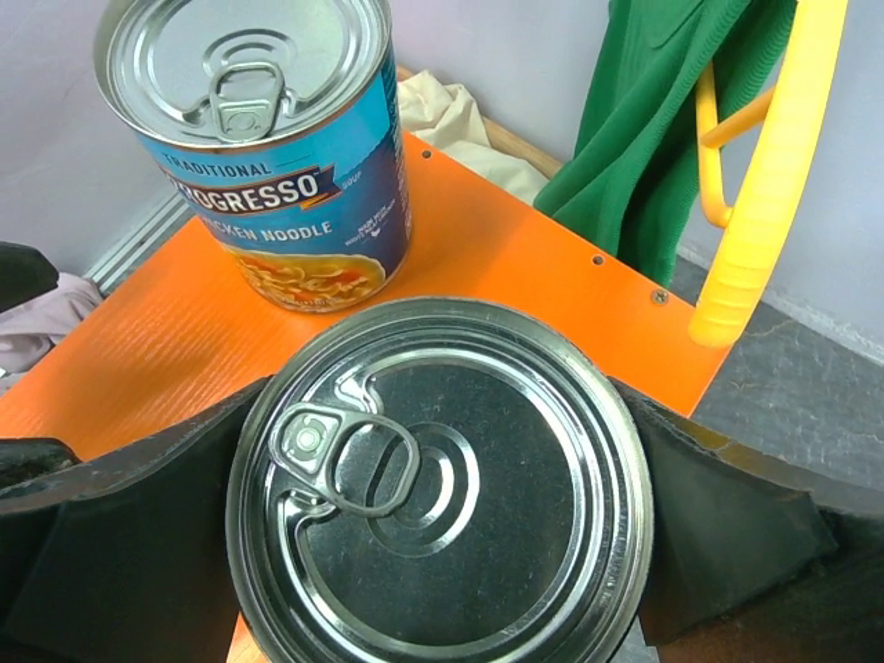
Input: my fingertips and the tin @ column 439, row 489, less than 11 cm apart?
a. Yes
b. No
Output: a
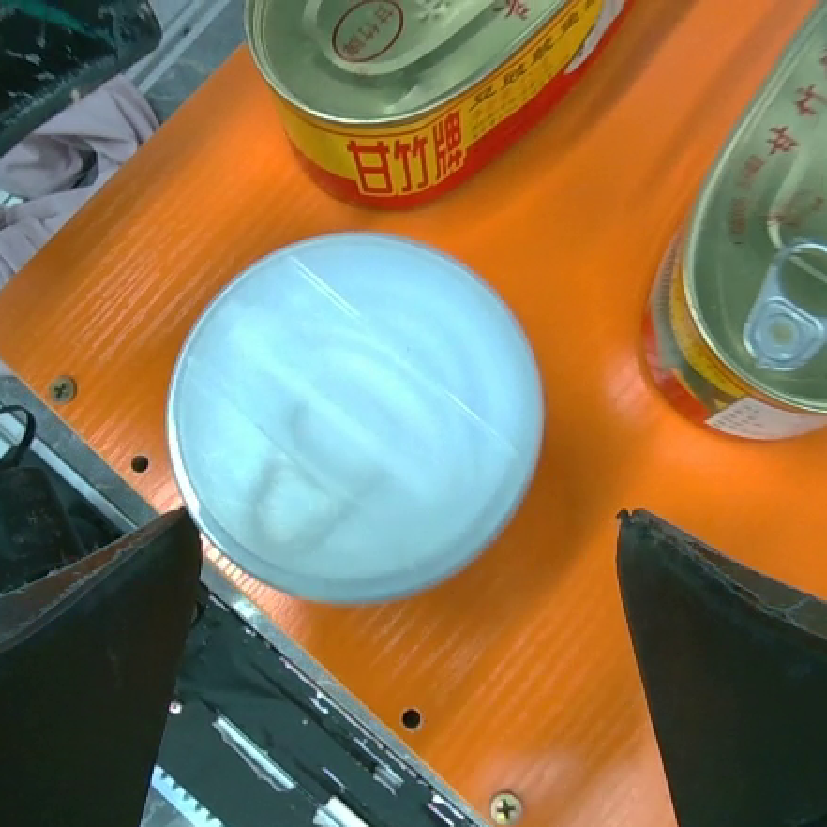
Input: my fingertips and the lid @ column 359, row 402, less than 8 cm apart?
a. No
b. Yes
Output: b
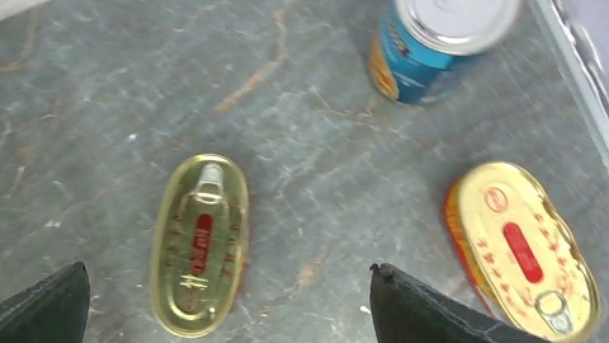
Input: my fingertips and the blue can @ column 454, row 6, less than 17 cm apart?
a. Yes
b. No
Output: b
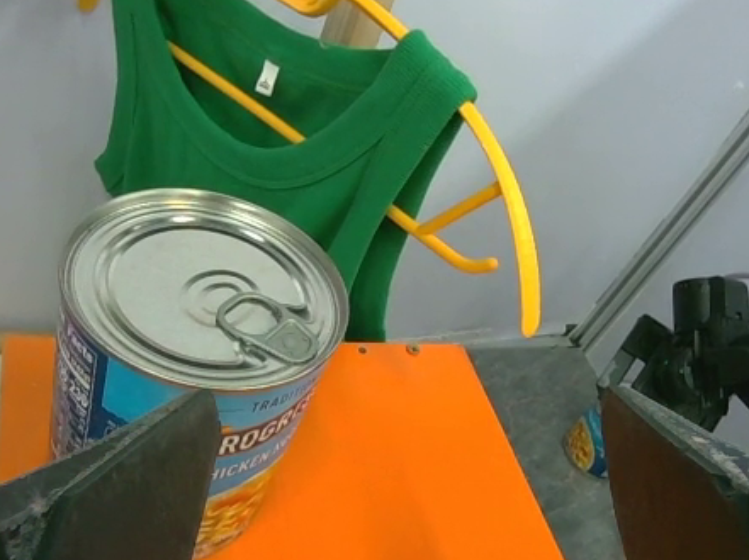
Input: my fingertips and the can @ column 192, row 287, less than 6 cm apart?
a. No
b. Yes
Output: a
